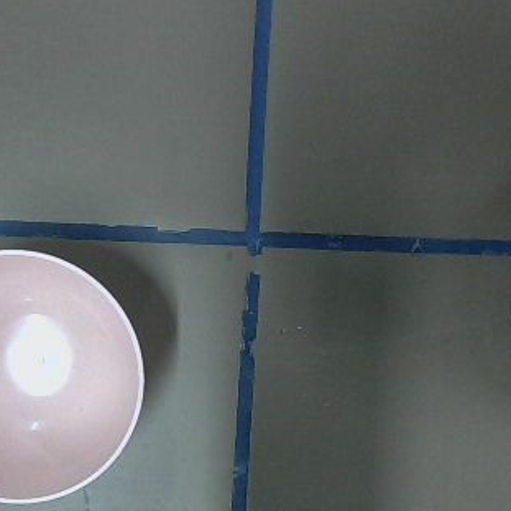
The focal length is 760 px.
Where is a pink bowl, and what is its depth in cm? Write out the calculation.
Pixel: (17, 357)
Edge pixels: (16, 250), (16, 501)
Size in pixels = 501 - 250 = 251 px
Actual size ≈ 15.3 cm
Depth = focal length * actual size / size in pixels = 760 * 15.3 / 251 = 46.3 cm
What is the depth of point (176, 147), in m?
0.49
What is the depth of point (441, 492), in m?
0.52
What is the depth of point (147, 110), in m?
0.48
